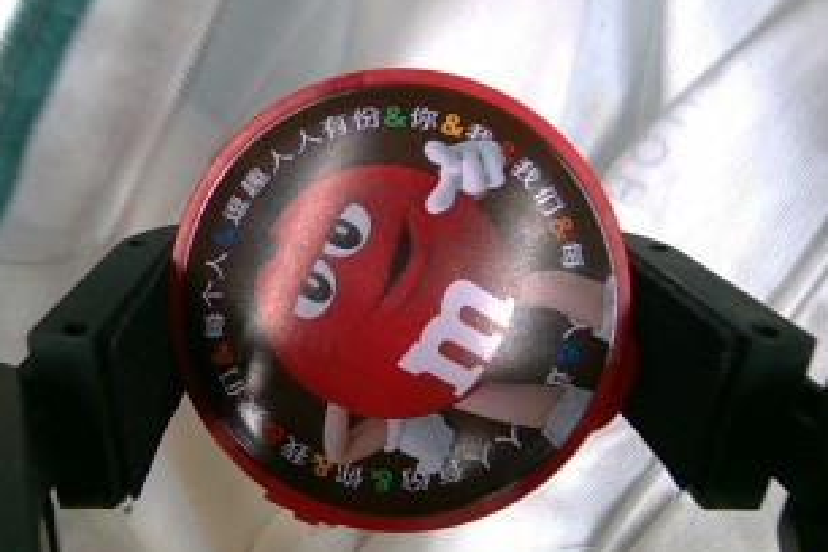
<question>I'm curious how wide the red cartoon-printed lid @ (401, 274) is. Tell me briefly.</question>
<answer>5.9 cm</answer>
